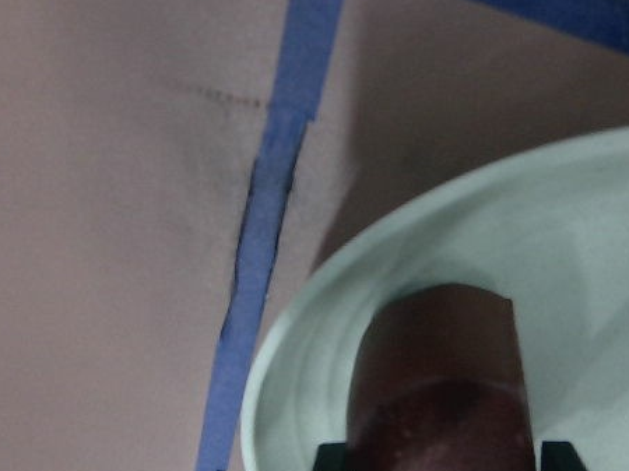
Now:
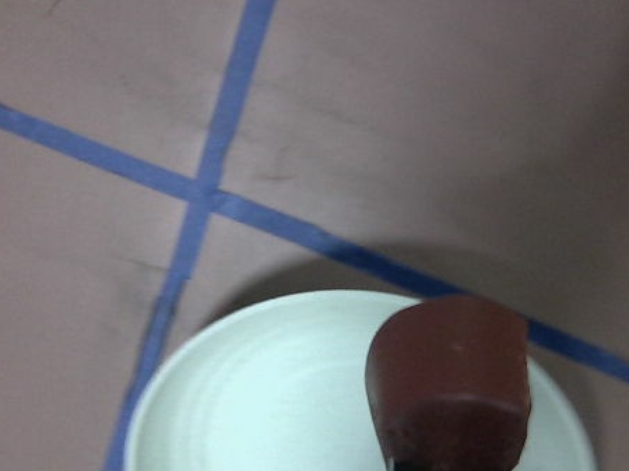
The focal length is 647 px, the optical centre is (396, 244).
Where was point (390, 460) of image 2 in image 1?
on the gripper
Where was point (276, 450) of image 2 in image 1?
hidden
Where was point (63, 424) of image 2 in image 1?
[130, 373]
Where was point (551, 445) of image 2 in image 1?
out of view
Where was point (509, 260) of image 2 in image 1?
out of view
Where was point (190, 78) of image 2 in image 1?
out of view
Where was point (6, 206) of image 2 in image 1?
out of view
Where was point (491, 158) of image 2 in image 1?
out of view
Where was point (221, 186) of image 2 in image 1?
out of view
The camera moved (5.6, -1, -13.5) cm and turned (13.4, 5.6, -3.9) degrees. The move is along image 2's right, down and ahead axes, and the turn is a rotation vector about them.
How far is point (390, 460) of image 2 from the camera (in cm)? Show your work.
In image 1: it moves with the camera, so can't triangulate
Depth: about 15.0 cm
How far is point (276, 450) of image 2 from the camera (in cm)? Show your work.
In image 1: hidden, so can't triangulate
Depth: about 29.2 cm
